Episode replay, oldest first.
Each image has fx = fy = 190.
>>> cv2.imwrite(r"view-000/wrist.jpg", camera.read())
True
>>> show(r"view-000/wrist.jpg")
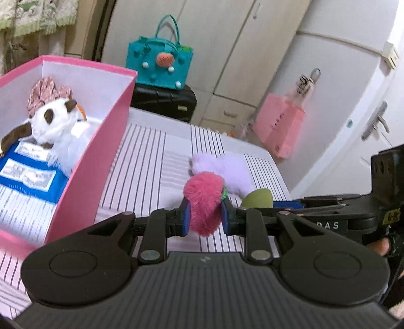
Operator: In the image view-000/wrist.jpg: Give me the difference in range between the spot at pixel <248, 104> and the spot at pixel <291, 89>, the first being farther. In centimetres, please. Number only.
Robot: 29.9
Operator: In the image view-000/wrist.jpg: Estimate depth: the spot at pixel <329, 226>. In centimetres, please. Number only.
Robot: 12.3
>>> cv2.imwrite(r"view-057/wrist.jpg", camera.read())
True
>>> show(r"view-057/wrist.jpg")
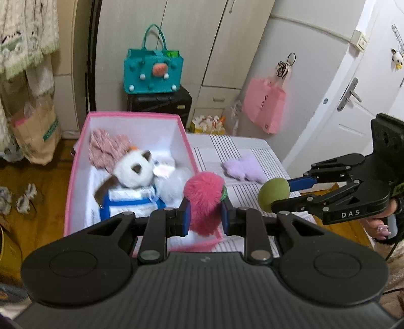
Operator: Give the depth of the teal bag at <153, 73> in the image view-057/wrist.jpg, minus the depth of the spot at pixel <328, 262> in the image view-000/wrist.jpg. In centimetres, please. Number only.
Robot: 77.5
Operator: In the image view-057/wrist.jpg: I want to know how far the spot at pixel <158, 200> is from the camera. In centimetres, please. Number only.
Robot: 34.1
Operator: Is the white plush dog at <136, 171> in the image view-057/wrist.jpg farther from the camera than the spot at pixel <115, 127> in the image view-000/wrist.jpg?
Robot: Yes
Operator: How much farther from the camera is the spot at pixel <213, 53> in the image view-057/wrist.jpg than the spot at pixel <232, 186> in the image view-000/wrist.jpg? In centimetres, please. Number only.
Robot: 78.2
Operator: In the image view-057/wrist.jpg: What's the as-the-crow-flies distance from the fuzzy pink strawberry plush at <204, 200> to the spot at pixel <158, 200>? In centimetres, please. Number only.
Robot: 22.4
